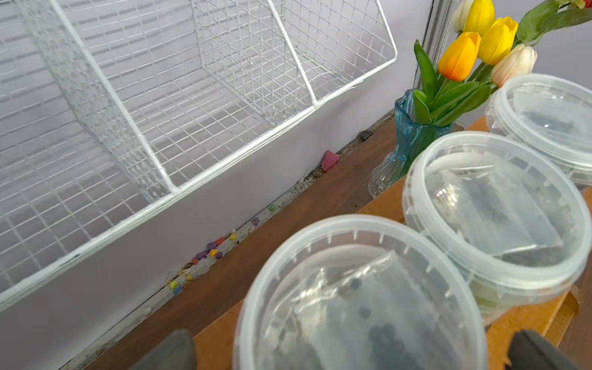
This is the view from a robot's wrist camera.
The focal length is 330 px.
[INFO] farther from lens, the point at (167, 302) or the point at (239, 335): The point at (167, 302)
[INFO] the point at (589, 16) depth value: 264 mm
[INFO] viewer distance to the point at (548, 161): 126 mm
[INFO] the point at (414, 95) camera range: 355 mm
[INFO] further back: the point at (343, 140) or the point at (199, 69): The point at (343, 140)
